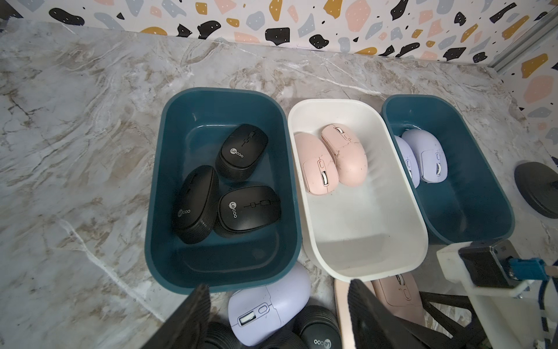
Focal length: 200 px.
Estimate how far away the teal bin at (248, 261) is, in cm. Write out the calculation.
Actual span ~ 24.0 cm
Edges: (223, 88), (223, 291)
Span in the image = 291 - 88 = 203 px
Distance = focal length * actual span / span in the image = 200 * 24.0 / 203 = 23.6 cm
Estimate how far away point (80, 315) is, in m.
0.216
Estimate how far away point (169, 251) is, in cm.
23.3
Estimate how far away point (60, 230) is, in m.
0.241
